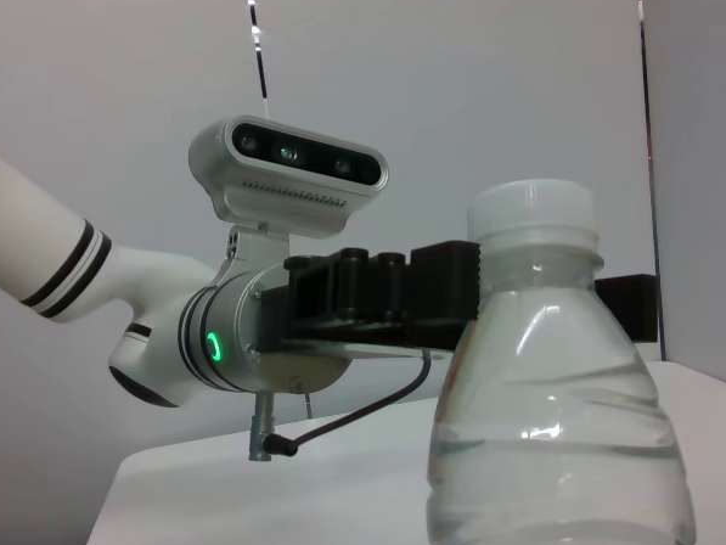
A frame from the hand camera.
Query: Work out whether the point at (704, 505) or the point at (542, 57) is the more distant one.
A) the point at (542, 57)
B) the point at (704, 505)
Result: A)
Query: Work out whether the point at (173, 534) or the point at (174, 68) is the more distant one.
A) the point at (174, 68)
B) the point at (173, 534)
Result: A)
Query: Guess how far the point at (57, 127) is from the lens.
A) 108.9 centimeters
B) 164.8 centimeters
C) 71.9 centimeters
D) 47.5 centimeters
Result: C)
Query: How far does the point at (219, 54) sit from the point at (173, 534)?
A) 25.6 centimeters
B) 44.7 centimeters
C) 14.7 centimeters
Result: B)
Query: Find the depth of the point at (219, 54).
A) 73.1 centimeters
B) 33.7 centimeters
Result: A)
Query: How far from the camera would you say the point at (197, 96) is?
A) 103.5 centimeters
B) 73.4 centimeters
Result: B)
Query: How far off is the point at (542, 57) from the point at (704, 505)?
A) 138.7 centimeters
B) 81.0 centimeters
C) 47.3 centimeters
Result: C)
